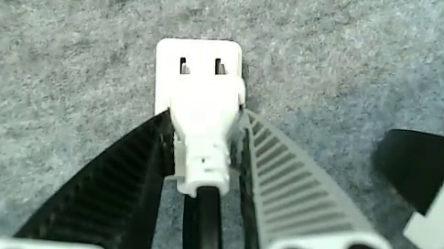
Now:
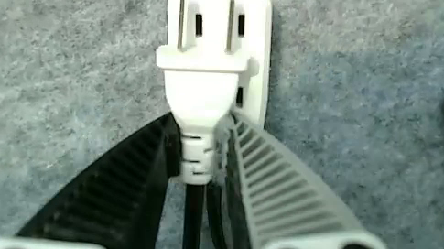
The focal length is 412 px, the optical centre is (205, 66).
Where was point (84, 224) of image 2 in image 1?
on the gripper
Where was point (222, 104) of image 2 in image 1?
moved
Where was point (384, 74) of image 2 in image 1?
[325, 127]
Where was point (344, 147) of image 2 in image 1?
hidden
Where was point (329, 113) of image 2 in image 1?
hidden
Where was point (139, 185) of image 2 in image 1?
on the gripper
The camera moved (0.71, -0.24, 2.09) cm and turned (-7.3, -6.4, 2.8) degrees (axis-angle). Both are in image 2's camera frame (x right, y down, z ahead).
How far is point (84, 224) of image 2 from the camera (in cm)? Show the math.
In image 1: it moves with the camera, so can't triangulate
Depth: about 8.3 cm
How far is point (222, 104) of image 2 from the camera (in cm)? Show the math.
In image 1: it moved, so can't triangulate
Depth: about 12.3 cm
